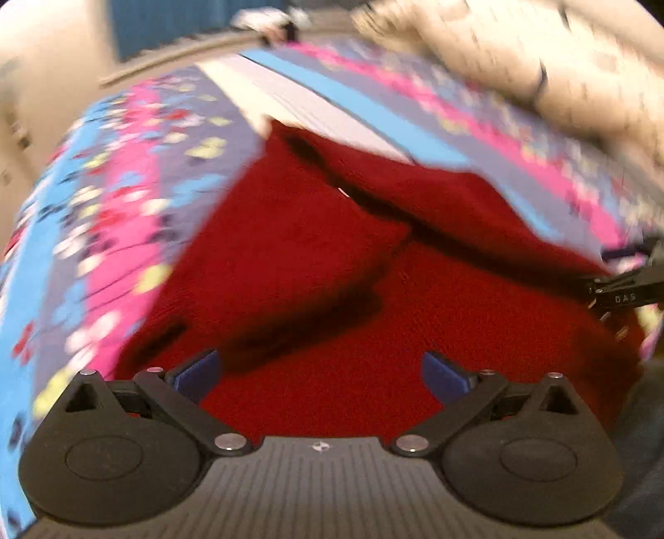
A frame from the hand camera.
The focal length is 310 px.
### Range to the spot at (83, 194) in m?
0.464 metres

### Answer this for the image: the spot at (98, 77) closer to the camera than the spot at (67, 247)? Reply YES or NO.
NO

### How far into the scene is the spot at (175, 382), counting from the camera in m?
0.095 metres

### In this picture, how far from the camera is the spot at (71, 272) in m?
0.335 metres

### Estimate the camera's range to the spot at (229, 334). Answer in m.
0.232 metres

### Find the distance between the spot at (98, 77) and the spot at (83, 194). Answer in m.
1.486 metres

### camera to the spot at (193, 421) distance pls
Answer in m.
0.066 metres

